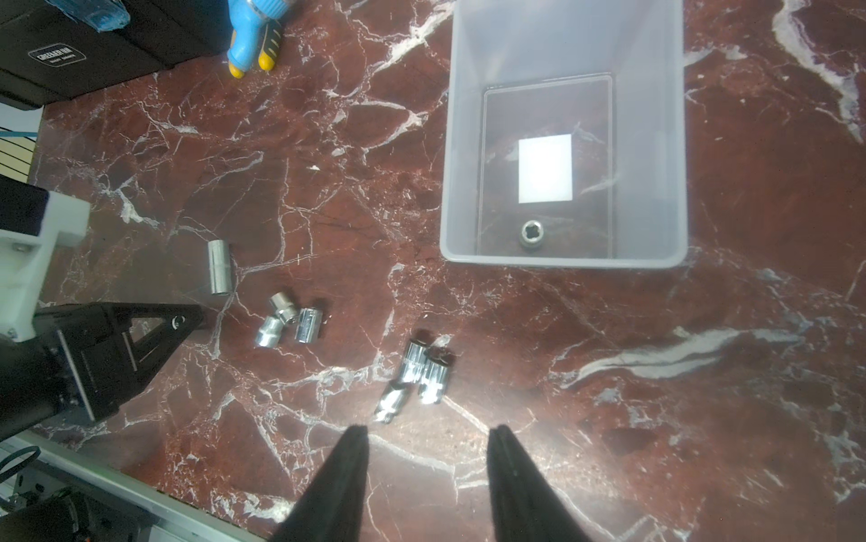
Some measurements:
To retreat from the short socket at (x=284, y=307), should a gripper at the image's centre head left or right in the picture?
Right.

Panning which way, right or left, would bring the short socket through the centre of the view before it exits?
Left.

